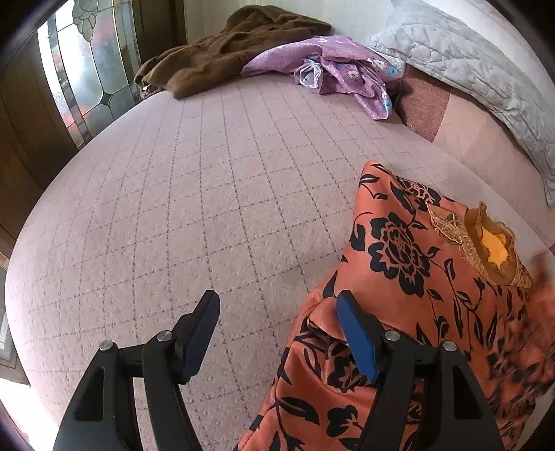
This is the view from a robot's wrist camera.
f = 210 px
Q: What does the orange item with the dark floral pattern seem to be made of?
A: It seems to be made of thin, soft woven fabric.
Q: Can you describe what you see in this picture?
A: Black gripper fingers are in front of a bed-like surface with a pale pinkish cover, where a rust-orange garment with a dark floral pattern is spread out and other cloths lie at the far edge.
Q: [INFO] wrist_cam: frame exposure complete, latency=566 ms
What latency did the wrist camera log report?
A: 566 ms
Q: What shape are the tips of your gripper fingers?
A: Rounded and tapered
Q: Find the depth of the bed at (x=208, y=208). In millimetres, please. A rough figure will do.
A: 191 mm
